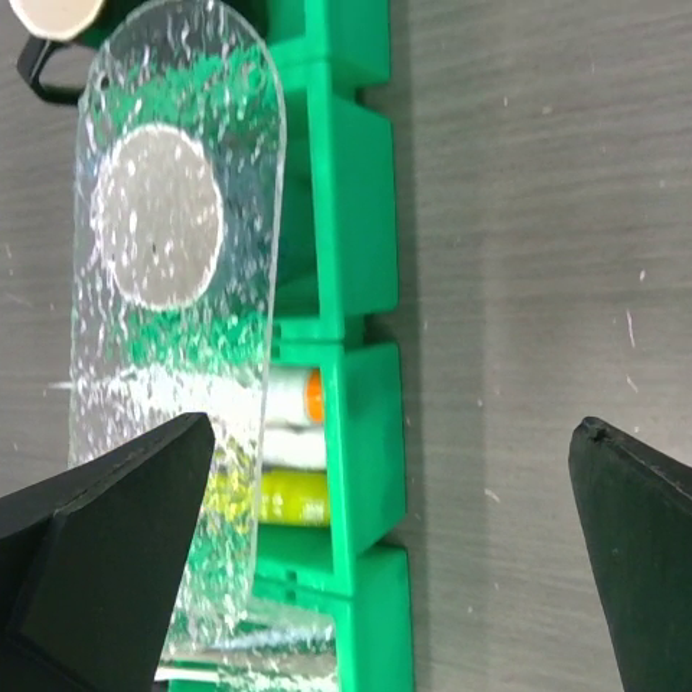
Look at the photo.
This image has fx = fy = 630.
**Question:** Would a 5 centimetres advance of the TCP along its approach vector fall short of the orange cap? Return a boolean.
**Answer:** true

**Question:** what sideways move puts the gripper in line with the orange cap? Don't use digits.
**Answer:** left by four centimetres

